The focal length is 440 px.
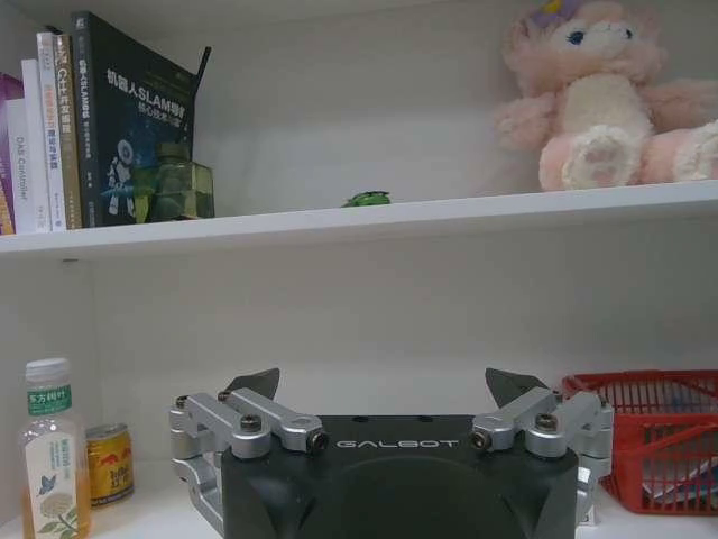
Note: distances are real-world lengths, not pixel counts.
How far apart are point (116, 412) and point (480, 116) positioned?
2.402 ft

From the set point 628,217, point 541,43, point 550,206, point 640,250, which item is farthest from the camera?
point 640,250

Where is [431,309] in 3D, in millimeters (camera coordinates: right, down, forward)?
(106, 50, 651)

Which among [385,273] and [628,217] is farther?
[385,273]

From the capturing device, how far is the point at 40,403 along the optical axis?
0.48 meters

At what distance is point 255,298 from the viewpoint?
68.0cm

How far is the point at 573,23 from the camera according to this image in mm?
523

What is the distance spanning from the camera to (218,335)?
2.259 ft

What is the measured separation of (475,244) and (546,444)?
1.758ft

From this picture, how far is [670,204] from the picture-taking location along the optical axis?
1.326 ft

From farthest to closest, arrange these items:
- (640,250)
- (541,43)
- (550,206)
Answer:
(640,250), (541,43), (550,206)

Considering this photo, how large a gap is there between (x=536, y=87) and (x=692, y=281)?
351 mm

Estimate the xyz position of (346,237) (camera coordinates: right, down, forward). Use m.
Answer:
(-0.016, -0.047, 0.544)

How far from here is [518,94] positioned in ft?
2.06

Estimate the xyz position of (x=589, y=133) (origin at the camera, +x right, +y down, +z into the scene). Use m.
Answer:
(0.217, -0.135, 0.413)

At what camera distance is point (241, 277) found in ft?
2.23

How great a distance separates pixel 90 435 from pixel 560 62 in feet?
2.48

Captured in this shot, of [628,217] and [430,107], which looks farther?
[430,107]

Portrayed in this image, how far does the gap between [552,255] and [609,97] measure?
8.68 inches

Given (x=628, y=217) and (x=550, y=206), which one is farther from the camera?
(x=628, y=217)

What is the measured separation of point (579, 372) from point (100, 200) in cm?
66.8

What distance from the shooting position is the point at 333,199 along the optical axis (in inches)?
26.17

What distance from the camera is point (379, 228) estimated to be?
46.4 cm
